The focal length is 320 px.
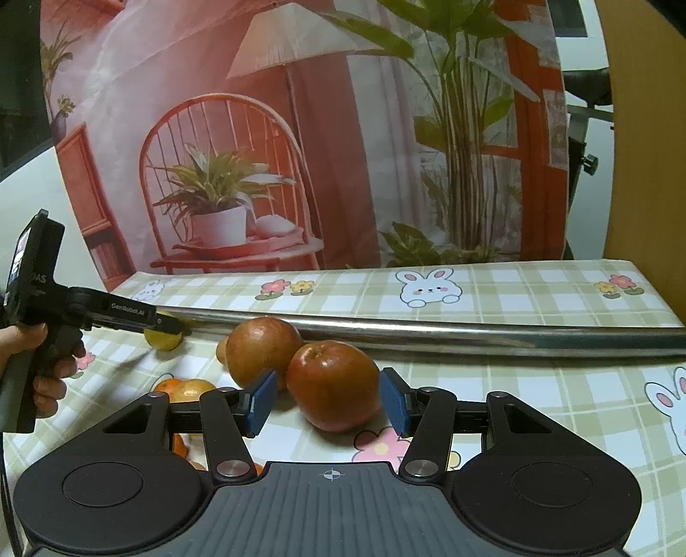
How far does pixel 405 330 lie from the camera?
264 millimetres

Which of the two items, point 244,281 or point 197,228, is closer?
point 244,281

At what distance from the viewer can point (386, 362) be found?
274 mm

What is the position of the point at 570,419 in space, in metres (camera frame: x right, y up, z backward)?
(0.176, -0.088, -0.173)

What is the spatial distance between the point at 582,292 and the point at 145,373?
0.512 m

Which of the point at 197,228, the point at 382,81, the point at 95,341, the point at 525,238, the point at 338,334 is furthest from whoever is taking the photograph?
the point at 197,228

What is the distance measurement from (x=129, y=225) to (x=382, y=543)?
2.899ft

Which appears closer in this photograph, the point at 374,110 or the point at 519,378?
the point at 519,378

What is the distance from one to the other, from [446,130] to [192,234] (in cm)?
58.4

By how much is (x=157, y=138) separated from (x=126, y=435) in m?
0.716

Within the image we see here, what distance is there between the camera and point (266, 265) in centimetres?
69.5

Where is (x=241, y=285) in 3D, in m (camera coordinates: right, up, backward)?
(-0.131, 0.021, -0.463)

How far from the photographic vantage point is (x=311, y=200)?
60.0 centimetres

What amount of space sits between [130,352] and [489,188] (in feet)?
2.067

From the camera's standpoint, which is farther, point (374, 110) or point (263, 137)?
point (263, 137)

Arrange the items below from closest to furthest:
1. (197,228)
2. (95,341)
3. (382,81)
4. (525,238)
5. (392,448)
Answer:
(392,448), (95,341), (382,81), (525,238), (197,228)

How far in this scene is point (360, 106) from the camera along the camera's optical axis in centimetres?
48.3

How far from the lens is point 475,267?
0.390 m

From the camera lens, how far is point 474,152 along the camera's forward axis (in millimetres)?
480

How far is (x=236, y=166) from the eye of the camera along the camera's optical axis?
0.582m

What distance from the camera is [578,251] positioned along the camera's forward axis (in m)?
0.777

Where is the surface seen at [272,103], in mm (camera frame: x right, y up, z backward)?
(-106, 359, -501)

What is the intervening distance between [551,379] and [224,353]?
292 mm
